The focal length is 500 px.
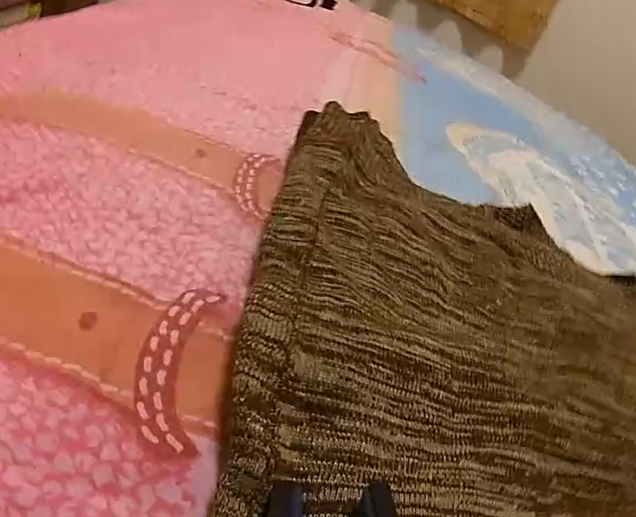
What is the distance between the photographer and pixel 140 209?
17.7 centimetres

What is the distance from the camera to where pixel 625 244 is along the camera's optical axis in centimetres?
46.9

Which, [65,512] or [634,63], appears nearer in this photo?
[65,512]

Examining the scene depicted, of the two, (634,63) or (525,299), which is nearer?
(525,299)

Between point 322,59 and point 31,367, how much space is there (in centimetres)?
43.8

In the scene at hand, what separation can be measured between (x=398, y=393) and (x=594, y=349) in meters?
0.144

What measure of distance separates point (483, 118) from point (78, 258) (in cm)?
55.6

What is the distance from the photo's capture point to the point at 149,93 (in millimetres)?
263

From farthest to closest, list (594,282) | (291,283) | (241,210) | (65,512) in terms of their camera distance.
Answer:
(594,282) → (241,210) → (291,283) → (65,512)

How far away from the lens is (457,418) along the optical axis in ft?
0.463

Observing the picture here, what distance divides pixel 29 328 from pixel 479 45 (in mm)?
2177

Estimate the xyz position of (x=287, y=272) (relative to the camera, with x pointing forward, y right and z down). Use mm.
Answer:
(161, -10, 5)

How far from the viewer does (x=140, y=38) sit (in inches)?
13.74

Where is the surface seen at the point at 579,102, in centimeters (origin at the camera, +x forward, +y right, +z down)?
(194.3, 115.2, -76.4)

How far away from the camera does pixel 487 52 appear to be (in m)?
1.930

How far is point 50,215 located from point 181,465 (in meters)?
0.102

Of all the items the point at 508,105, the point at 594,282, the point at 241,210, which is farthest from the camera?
the point at 508,105

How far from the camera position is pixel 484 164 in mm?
421

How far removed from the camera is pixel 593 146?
995 mm

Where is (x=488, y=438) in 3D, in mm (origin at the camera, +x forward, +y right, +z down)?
(140, 54, 55)

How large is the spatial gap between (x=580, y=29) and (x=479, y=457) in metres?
2.229

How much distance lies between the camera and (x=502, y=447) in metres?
0.140

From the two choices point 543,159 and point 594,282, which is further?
point 543,159
